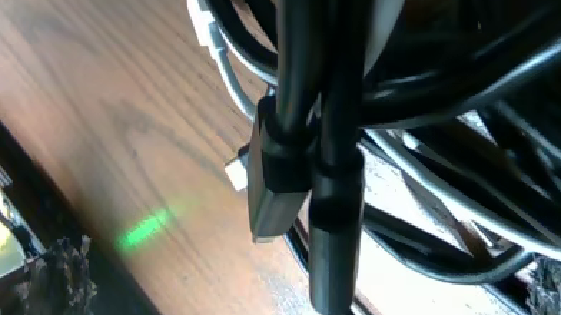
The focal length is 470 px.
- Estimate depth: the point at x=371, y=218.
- 119 mm
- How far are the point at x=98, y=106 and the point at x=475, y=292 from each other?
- 192 mm
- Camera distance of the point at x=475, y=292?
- 112 mm
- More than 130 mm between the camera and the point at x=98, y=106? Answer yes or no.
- yes
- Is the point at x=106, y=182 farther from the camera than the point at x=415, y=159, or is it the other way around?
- the point at x=106, y=182
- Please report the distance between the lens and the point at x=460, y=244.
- 108 mm
